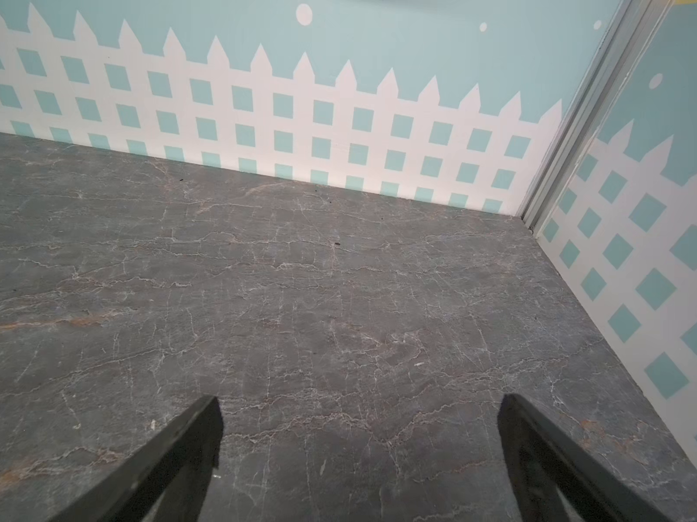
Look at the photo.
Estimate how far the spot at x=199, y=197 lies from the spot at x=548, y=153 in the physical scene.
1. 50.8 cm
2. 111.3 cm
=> 1.
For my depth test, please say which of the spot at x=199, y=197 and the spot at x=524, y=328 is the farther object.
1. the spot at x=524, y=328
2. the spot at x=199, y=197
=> 2.
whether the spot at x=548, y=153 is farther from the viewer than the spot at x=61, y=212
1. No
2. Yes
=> 2.
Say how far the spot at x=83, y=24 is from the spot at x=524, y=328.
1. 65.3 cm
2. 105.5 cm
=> 1.
